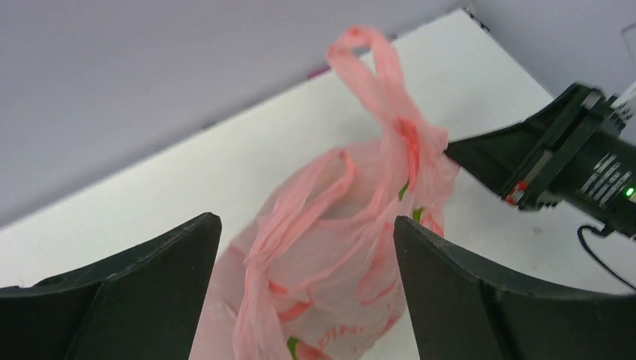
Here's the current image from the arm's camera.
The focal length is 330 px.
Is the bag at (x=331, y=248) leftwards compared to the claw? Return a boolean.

False

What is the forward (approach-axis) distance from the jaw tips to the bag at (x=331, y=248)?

1.7 inches

